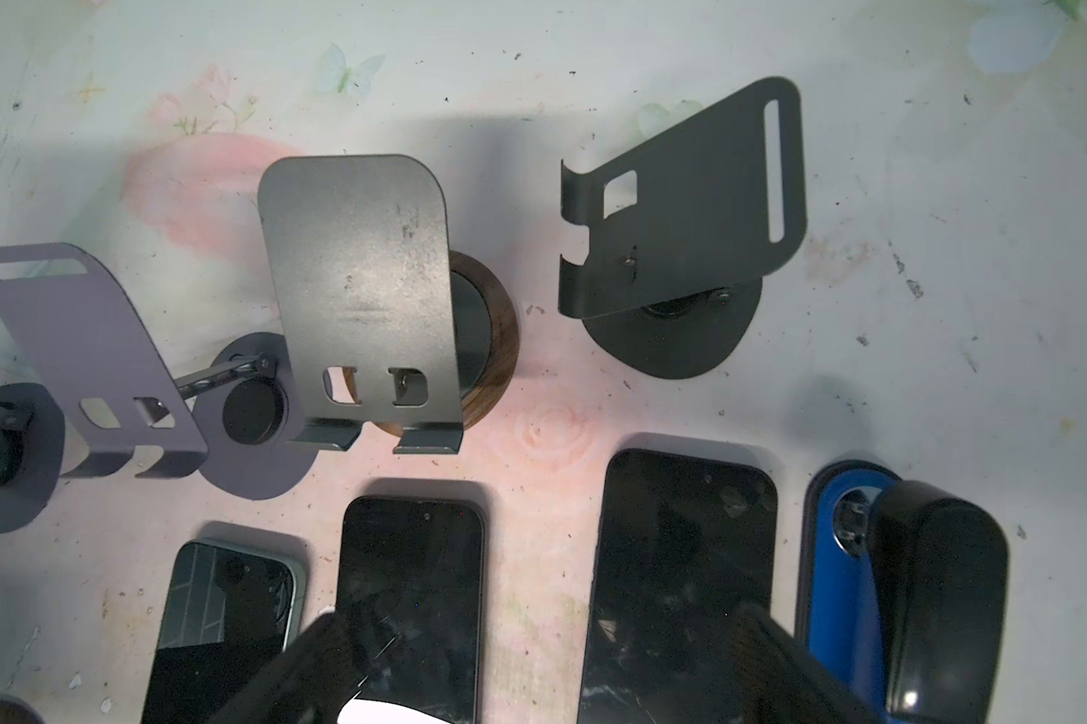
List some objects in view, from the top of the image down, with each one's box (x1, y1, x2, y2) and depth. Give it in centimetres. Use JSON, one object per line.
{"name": "gray metal phone stand", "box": [559, 78, 807, 379], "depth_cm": 15.0}
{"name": "gray metal phone stand", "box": [258, 155, 497, 454], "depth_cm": 15.9}
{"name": "round wooden base", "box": [376, 251, 520, 437], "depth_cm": 21.9}

